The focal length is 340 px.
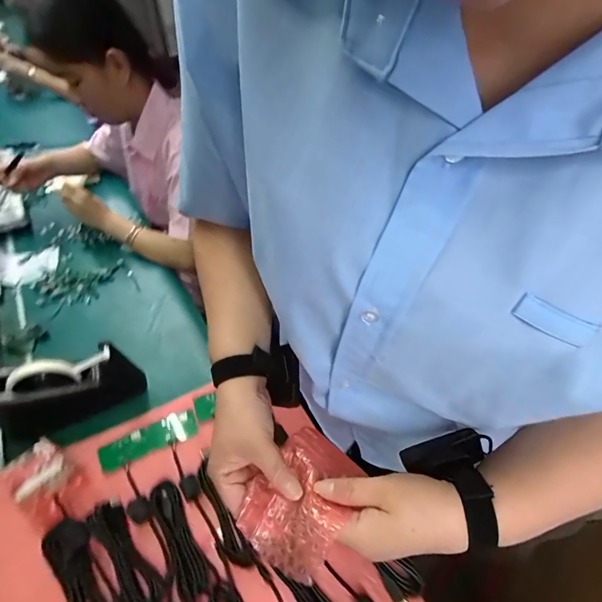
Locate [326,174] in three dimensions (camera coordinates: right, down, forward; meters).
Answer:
(0.014, -0.067, 0.190)

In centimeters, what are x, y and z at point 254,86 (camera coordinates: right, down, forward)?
(-2.5, -11.5, 19.5)

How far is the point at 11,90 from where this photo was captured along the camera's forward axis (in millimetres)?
1546

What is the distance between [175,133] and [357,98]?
717 millimetres

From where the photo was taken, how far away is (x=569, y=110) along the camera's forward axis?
0.134m

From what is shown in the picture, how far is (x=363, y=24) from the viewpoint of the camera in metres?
0.151

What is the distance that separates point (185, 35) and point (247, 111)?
0.183 ft

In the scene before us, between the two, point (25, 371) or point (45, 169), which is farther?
point (45, 169)

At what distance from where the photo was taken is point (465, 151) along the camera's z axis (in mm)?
158

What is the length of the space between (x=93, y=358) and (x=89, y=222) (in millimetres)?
429

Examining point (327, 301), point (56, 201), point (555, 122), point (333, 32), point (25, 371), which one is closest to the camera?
point (555, 122)

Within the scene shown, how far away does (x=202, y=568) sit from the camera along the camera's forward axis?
0.388 m

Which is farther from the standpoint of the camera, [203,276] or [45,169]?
[45,169]

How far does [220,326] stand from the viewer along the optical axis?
1.188ft

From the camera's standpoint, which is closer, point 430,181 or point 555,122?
point 555,122

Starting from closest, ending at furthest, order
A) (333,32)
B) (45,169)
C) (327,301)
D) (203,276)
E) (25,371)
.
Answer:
(333,32) → (327,301) → (203,276) → (25,371) → (45,169)

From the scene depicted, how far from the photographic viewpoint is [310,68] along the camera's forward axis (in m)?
0.178

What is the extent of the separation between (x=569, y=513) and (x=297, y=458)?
217 millimetres

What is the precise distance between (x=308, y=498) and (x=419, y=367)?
0.496ft

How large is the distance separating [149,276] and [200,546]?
584 millimetres

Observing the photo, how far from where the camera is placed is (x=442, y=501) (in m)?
0.239

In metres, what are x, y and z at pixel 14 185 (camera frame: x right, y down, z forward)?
(-0.657, -0.260, 0.820)

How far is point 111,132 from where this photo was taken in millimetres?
975
